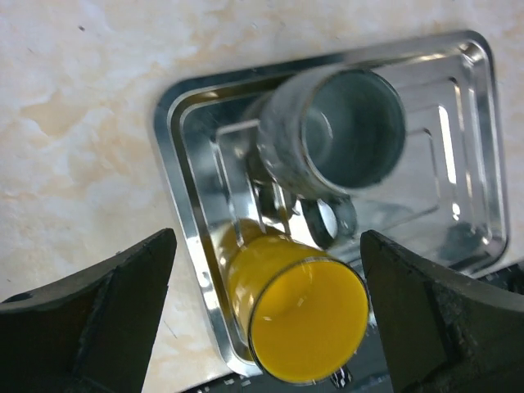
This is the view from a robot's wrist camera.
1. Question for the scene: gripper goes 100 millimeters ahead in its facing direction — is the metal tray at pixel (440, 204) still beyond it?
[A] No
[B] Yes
[B] Yes
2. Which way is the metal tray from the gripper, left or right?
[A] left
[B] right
[B] right
